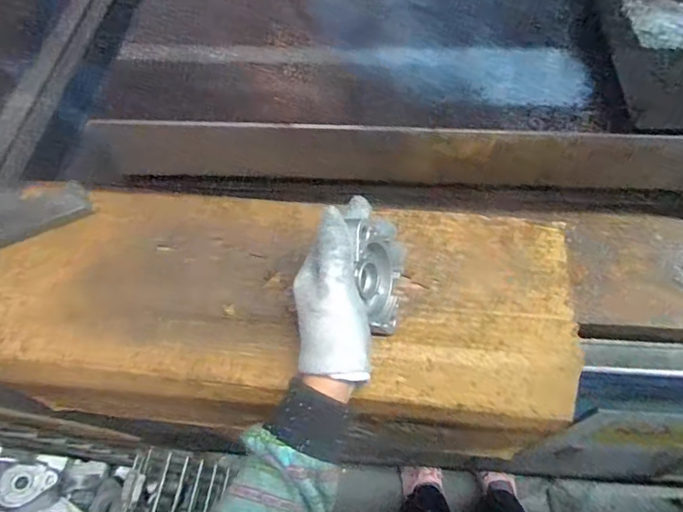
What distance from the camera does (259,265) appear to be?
0.44 m

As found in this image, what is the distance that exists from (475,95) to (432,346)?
8.55 inches

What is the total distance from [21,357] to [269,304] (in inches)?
8.54

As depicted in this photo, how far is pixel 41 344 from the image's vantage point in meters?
0.42

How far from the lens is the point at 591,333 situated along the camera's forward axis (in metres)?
0.41

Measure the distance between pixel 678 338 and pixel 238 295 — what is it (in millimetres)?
369

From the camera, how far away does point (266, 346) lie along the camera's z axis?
16.16 inches

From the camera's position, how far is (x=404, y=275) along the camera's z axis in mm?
427

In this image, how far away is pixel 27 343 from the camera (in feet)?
1.39

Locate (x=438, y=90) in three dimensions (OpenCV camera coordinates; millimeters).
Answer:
(84, -144, 421)

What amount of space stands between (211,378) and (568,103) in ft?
1.23

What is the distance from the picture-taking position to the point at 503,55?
1.428 ft

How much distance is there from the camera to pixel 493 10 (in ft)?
1.58

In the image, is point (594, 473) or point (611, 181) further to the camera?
point (594, 473)

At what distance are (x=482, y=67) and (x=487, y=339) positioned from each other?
237mm

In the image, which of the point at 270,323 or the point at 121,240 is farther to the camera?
the point at 121,240

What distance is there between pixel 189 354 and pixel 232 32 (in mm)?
335

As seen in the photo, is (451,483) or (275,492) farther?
(451,483)

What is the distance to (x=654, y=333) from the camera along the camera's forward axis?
0.40 m

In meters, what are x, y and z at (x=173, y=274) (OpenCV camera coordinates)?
(-0.159, 0.018, 0.463)

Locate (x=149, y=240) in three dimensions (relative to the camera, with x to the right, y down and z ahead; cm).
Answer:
(-18.6, -1.4, 47.3)

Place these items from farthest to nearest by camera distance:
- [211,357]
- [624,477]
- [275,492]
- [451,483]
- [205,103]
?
[451,483] → [624,477] → [205,103] → [211,357] → [275,492]

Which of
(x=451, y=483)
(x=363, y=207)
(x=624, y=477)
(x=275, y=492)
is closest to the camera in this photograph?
(x=275, y=492)
